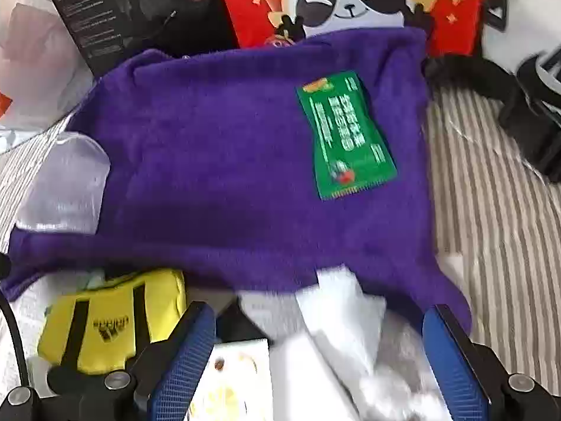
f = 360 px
For someone standing across from the camera and looking straight back at it, is the yellow pouch at (105, 326) to the right or left of the printed card at (232, 409)?
Right
If this image were projected onto a thin translucent screen, which side of the printed card at (232, 409) would the yellow pouch at (105, 326) seem to be on, right or left, to someone standing behind the screen?
Right
Rotating the picture 90 degrees counterclockwise, which would sit farther left, the yellow pouch at (105, 326) or the printed card at (232, 409)?
The yellow pouch
